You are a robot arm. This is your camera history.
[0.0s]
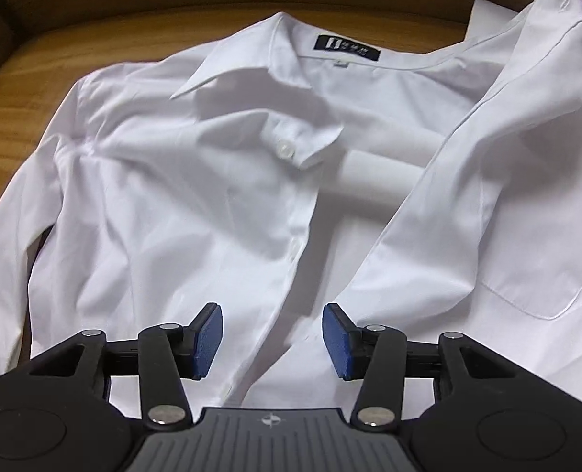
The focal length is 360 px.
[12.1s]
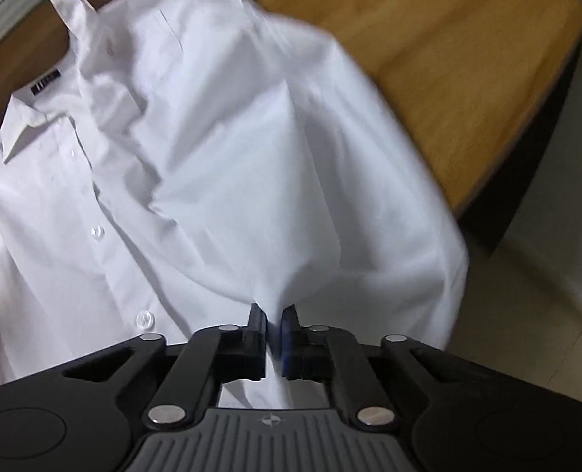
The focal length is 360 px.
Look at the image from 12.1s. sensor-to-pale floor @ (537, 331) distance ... 71.2 centimetres
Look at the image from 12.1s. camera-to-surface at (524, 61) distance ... 20.3 centimetres
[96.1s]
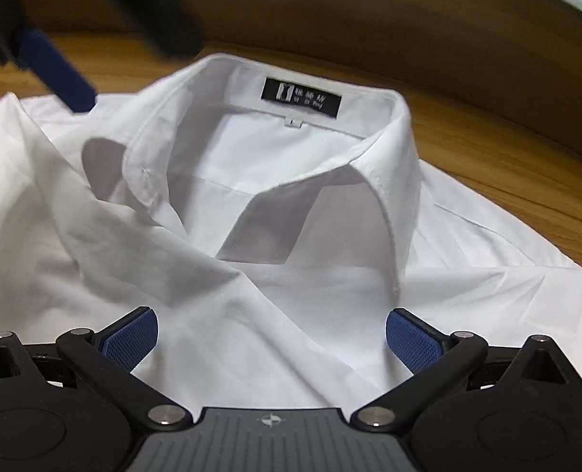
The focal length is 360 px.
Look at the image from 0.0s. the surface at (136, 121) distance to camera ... 22.8 centimetres
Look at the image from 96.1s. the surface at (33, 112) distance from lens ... 22.8 centimetres
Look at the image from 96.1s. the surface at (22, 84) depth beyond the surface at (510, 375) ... 19.8 centimetres
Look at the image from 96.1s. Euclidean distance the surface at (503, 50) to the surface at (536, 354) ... 29.1 centimetres
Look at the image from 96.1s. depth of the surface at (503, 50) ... 24.4 centimetres
